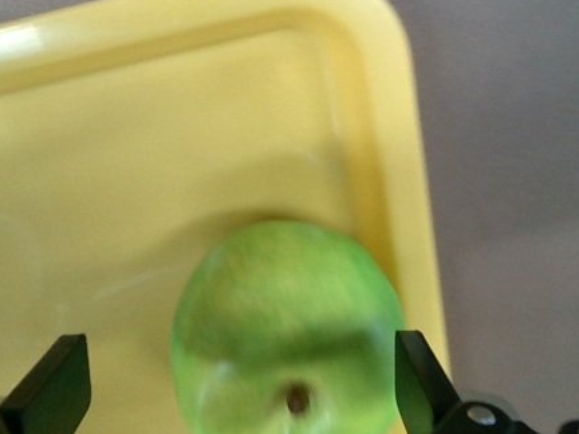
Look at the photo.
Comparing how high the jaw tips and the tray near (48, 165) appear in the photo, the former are lower.
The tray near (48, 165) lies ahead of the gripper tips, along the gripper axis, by 3.7 centimetres.
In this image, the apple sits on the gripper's right.
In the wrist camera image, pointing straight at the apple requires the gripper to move up.
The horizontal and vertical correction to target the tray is 7.4 centimetres left and 5.1 centimetres up.
